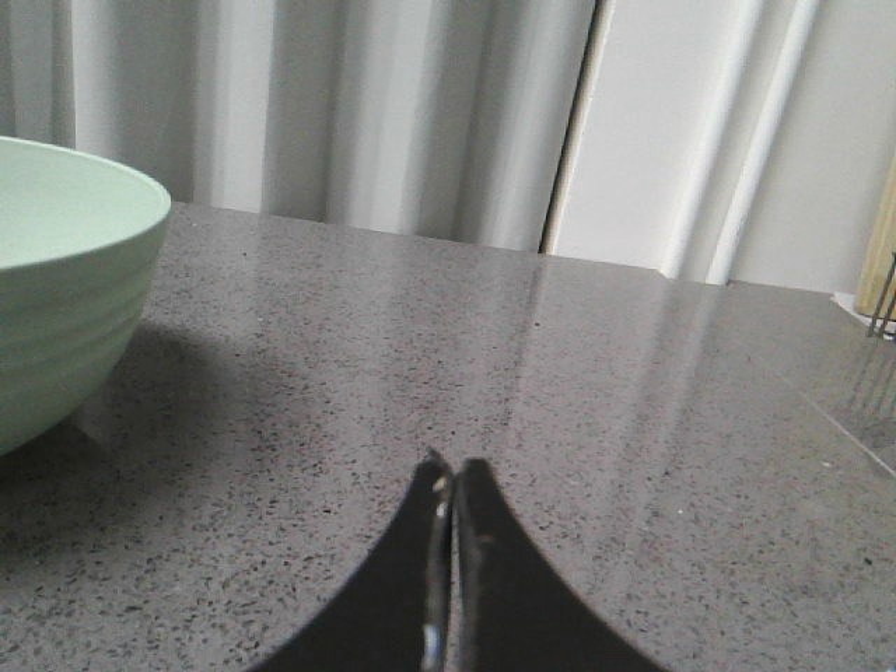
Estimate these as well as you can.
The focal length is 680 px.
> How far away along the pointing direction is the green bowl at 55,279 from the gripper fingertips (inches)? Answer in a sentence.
Measured along the approach axis, the fingertips are short of the green bowl at 55,279 by 3.5 inches.
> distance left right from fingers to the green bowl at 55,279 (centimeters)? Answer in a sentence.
Lining my fingers up with the green bowl at 55,279 takes a sideways move of 11.1 centimeters left.
